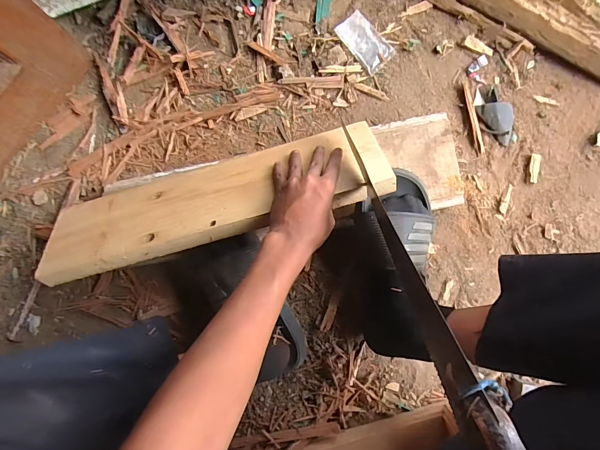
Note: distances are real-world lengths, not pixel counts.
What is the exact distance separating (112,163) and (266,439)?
522mm

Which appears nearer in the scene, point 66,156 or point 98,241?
point 98,241

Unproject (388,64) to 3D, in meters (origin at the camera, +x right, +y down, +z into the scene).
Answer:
(0.151, -0.271, 0.598)

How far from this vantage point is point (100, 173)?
613 mm

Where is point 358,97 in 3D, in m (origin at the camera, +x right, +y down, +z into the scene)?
(0.100, -0.216, 0.600)

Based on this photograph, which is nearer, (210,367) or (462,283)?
(210,367)

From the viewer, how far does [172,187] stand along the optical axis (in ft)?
1.654

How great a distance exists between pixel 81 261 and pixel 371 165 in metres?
0.391

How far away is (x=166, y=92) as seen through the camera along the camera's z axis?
62.6 centimetres

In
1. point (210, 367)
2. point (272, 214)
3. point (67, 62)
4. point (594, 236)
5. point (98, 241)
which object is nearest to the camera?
point (210, 367)

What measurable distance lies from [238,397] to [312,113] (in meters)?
0.469

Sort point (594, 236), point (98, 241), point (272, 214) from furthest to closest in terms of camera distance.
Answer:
point (594, 236) → point (98, 241) → point (272, 214)

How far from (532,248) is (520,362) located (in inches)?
10.28

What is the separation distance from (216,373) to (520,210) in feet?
1.727

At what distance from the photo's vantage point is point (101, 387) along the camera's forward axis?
0.315m

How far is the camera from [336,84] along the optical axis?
602 millimetres

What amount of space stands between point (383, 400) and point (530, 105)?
0.531 m

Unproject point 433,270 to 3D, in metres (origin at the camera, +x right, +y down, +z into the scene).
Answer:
(0.217, 0.074, 0.558)

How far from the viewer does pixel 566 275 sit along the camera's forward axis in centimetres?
33.3

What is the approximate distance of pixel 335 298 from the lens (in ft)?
1.785

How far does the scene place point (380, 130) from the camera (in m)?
0.523

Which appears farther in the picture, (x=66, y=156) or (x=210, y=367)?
(x=66, y=156)

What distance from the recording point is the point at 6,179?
0.624m
